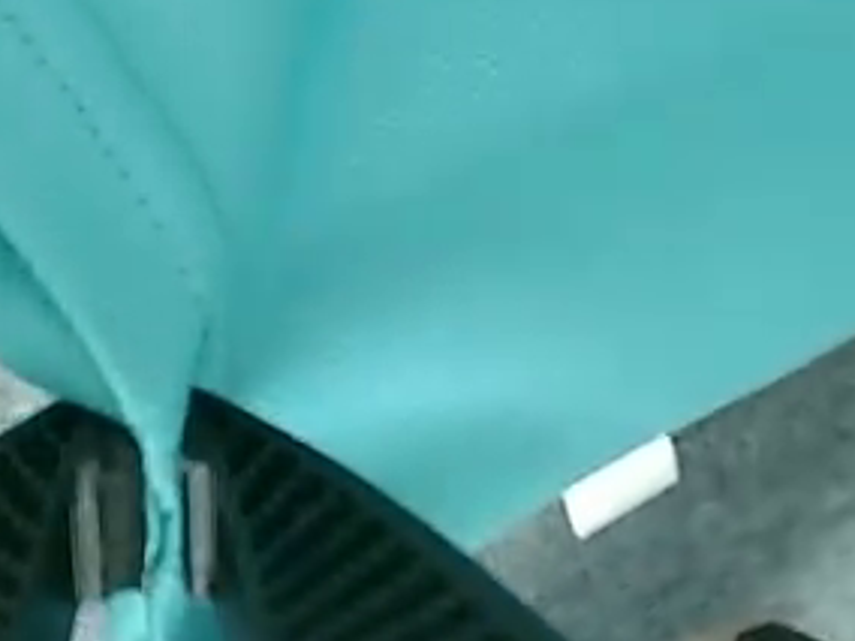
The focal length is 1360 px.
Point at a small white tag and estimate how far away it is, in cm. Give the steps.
Pixel: (588, 519)
Endpoints: (569, 518), (675, 454)
Apparent size = sqrt((675 - 569)^2 + (518 - 454)^2) = 124 px
True size ≈ 1.9 cm
Distance from the camera = focal length * true size / apparent size = 1360 * 1.9 / 124 = 20.8 cm
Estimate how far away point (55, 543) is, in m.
0.11
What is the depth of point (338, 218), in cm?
17.2
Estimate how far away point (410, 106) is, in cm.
17.0
